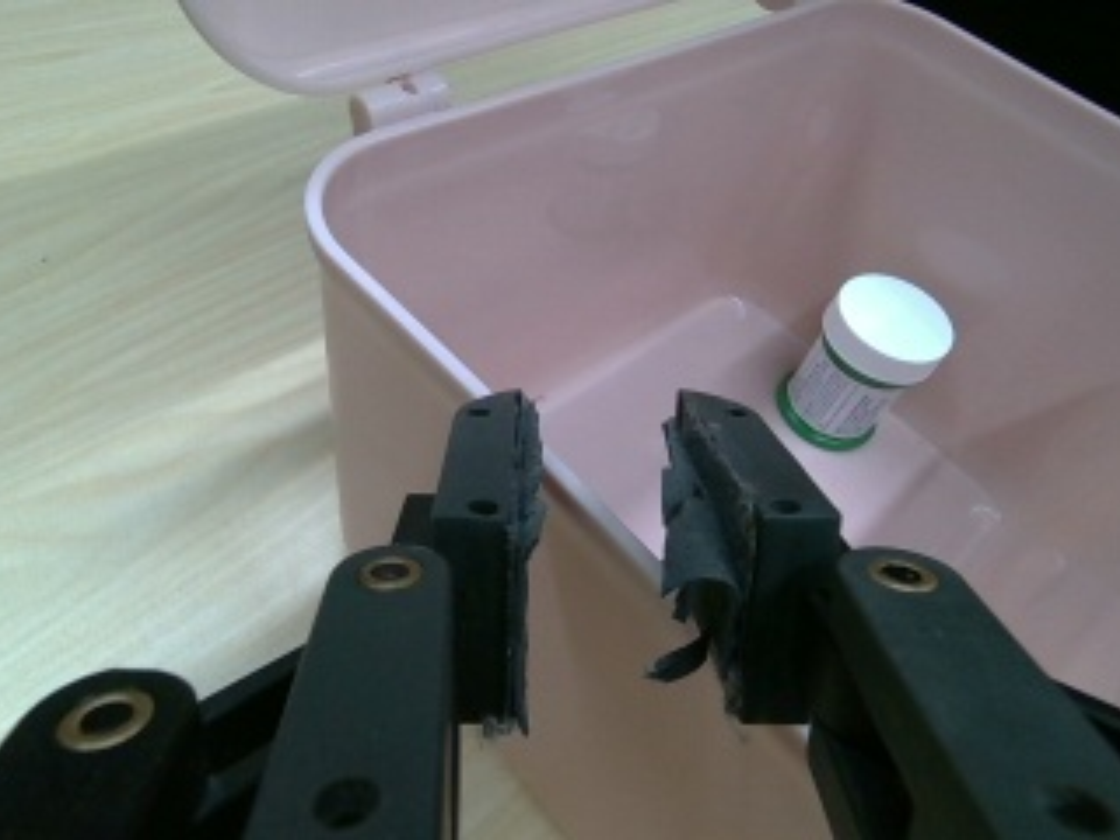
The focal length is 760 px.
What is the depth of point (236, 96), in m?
0.359
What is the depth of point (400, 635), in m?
0.062
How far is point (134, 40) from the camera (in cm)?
37.3
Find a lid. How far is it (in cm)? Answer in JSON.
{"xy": [887, 327], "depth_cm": 24.8}
